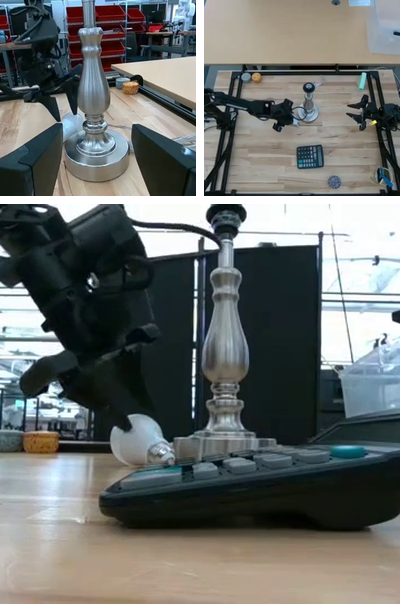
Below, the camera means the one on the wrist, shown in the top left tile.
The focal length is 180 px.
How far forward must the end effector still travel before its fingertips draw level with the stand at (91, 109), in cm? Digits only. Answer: 17.3
